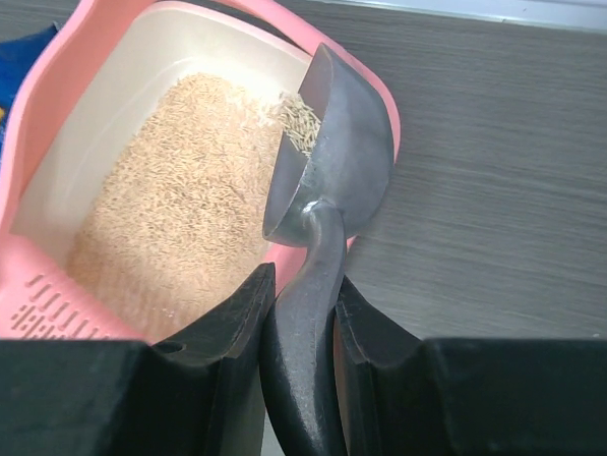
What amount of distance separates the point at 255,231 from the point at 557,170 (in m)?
0.287

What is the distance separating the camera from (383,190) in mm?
160

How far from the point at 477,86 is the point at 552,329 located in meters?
0.232

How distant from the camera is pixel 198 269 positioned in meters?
0.405

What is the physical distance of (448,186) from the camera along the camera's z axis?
372 mm

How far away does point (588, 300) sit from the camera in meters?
0.343

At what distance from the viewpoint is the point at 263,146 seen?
40.2 centimetres

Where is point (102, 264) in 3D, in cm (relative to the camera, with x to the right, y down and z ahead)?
(-21.5, 3.9, 42.6)

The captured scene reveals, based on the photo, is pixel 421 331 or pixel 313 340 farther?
pixel 421 331

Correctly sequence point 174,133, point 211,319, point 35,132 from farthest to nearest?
point 174,133 > point 35,132 > point 211,319

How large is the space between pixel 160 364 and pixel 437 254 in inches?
14.03

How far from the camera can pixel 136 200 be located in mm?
422

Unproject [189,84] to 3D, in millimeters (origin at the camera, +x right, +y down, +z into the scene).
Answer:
(-121, -152, 422)

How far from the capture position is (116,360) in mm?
36

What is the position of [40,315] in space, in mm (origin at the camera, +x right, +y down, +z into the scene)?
(-228, 75, 344)

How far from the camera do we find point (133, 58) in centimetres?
36.5

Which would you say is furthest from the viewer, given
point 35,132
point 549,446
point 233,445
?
point 35,132

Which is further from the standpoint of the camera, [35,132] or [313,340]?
[35,132]

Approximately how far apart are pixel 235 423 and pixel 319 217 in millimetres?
82

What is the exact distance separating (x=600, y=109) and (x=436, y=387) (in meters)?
0.424

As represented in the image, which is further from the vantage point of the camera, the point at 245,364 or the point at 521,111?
the point at 521,111

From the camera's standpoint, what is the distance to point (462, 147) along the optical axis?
1.222ft

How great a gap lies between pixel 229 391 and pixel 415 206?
33.3 centimetres
